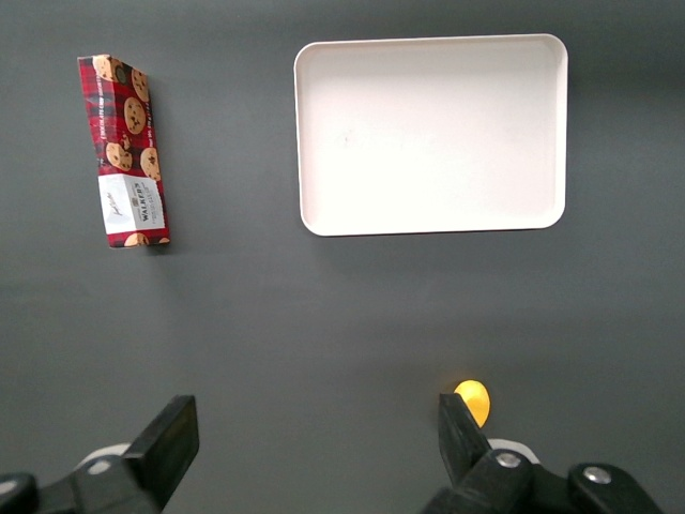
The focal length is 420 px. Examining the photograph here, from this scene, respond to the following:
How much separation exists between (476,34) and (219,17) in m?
0.34

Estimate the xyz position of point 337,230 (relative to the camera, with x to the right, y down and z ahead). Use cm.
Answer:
(-1.1, -4.5, 58.5)

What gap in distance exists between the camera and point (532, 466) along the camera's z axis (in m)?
0.10

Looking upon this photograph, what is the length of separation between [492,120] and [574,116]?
11.1 centimetres

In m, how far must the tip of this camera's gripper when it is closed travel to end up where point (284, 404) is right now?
0.48

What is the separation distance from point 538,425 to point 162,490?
2.071ft

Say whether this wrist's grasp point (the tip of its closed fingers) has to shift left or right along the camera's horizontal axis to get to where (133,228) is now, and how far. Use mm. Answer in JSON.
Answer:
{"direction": "left", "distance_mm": 245}

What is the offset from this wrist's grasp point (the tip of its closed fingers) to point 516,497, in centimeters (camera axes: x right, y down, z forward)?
(4.9, -0.1, -7.4)

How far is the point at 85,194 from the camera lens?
1.884 feet

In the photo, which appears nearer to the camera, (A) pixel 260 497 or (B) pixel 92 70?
(B) pixel 92 70

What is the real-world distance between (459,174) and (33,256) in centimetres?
61.1

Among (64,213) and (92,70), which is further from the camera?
(64,213)

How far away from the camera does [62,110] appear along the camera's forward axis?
22.13 inches

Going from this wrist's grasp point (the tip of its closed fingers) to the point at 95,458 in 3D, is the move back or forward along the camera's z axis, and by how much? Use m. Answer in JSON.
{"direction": "back", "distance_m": 0.056}

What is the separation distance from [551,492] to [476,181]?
0.53 metres

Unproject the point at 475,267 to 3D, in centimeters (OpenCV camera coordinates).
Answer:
(18.6, 0.6, 59.2)

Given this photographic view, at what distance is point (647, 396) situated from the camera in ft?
2.02

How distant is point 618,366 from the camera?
609 millimetres

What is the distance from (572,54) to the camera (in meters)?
0.56

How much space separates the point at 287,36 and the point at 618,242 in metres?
0.54

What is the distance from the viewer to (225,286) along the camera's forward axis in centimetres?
59.3

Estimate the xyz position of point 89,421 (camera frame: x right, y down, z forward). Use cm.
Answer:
(-38.2, 23.7, 61.5)

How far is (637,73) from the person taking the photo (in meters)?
0.56

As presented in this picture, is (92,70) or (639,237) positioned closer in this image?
(92,70)

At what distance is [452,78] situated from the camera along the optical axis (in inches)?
22.12
